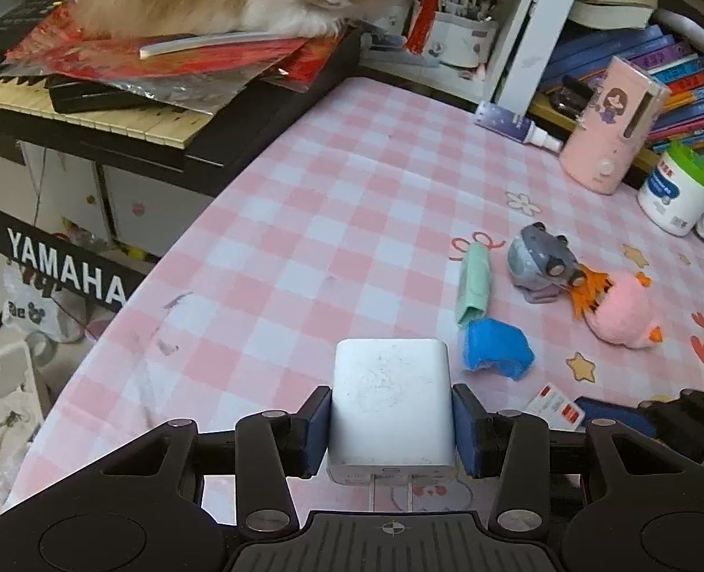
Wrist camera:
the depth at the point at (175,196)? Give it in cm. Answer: I'd say 92.6 centimetres.
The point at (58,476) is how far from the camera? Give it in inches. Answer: Somewhere near 6.5 inches.
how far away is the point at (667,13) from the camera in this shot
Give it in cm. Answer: About 39.0 centimetres.
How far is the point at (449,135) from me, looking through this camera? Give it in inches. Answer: Somewhere near 18.4 inches.
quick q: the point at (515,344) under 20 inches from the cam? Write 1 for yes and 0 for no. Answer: 1
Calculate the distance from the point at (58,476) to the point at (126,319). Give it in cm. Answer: Straight line: 10.3 centimetres.
